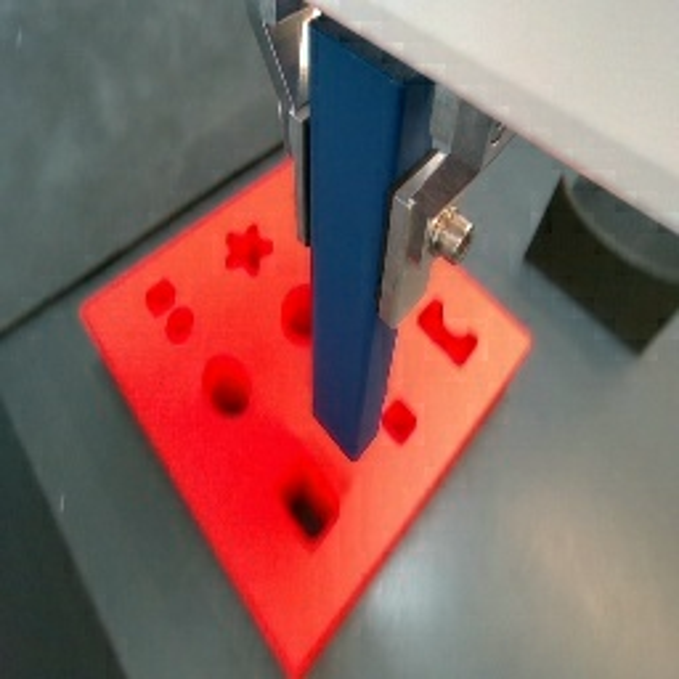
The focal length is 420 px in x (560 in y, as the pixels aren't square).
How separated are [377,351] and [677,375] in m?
0.34

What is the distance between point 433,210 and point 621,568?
0.910 ft

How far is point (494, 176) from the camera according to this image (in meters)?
0.46

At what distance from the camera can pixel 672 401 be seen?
1.115 ft

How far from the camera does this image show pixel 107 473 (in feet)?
0.94

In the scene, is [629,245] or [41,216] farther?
[629,245]

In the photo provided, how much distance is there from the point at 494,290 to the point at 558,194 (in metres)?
0.08

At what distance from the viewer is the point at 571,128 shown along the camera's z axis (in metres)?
0.06

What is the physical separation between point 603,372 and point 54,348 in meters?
0.45

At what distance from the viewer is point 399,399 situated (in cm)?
26.9

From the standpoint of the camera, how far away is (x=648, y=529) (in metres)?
0.29

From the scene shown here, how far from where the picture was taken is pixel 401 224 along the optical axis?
11.2 cm

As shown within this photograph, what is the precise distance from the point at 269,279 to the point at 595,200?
33.9cm

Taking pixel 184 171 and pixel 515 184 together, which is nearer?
pixel 184 171

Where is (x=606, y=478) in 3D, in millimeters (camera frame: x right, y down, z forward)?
(204, 76, 306)

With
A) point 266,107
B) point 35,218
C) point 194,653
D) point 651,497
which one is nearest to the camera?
point 194,653

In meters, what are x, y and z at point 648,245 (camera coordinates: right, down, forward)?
(0.306, -0.070, 0.397)

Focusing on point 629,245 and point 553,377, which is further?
point 629,245

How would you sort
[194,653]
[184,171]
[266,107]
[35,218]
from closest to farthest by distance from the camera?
[194,653]
[35,218]
[184,171]
[266,107]

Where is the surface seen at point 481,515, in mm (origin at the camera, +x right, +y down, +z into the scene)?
(104, 91, 288)

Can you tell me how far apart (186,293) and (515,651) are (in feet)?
0.91

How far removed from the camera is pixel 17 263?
0.33 metres

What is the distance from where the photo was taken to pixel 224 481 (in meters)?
0.24
